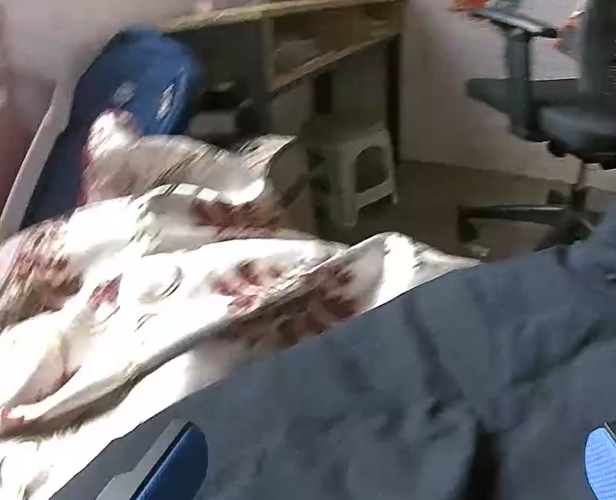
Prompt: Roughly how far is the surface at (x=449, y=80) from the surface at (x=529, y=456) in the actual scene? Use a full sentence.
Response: The real-world distance between the surface at (x=449, y=80) and the surface at (x=529, y=456) is approximately 164 centimetres.

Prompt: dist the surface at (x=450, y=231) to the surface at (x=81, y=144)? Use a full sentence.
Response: The straight-line distance between the surface at (x=450, y=231) and the surface at (x=81, y=144) is 110 centimetres.

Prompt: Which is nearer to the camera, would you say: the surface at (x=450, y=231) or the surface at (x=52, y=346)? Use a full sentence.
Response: Of the two, the surface at (x=450, y=231) and the surface at (x=52, y=346), the one nearest the camera is the surface at (x=52, y=346).

